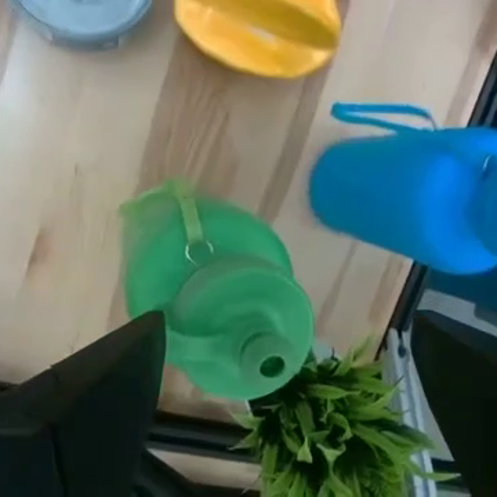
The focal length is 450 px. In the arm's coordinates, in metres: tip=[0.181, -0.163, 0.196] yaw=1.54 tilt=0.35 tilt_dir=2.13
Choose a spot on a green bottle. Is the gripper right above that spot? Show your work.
Green bottle: at (221, 311)
Going straight down, the gripper lands at: (262, 303)
Error right in the picture ~ -0.011 m
Error up in the picture ~ -0.002 m
Picture right, in the arm's axes = (cos(yaw), sin(yaw)) = (cos(1.54), sin(1.54)) = (0.031, 1.000)
Picture up, in the arm's axes = (-sin(yaw), cos(yaw)) = (-1.000, 0.031)
Move = error right * picture right + error up * picture up = -0.011 * (0.031, 1.000) + (-0.002) * (-1.000, 0.031) = (0.002, -0.011) m
Target = tip + move = (0.181, -0.163) + (0.002, -0.011) = (0.183, -0.174) m
Distance to move = sqrt(0.002**2 + (-0.011)**2) = 0.011 m
Lined up (within 0.02 m)? 0.011 < 0.02, so yes
